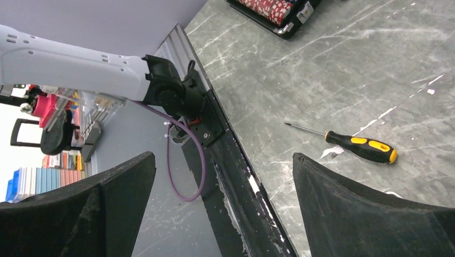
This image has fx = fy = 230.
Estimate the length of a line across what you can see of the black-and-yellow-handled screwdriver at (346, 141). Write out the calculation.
True size ≈ 15.9 cm
Endpoints: (285, 123), (396, 157)
Size in the image = sqrt((396 - 285)^2 + (157 - 123)^2) = 116 px
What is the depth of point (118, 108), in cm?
77.1
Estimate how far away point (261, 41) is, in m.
0.461
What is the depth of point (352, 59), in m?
0.342
